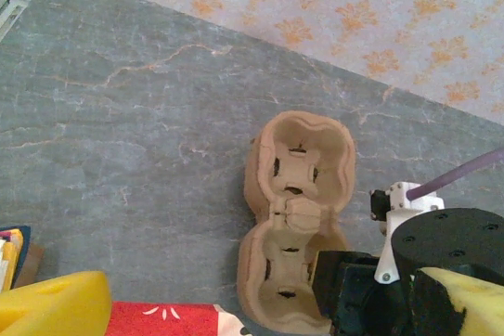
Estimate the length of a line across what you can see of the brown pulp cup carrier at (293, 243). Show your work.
Real span ~ 21.3 cm
Endpoints: (285, 331), (305, 112)
Span in pixels = sqrt((305 - 285)**2 + (331 - 112)**2) = 220 px
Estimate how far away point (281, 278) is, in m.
0.380
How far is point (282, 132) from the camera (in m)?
0.392
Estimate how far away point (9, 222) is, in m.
0.389
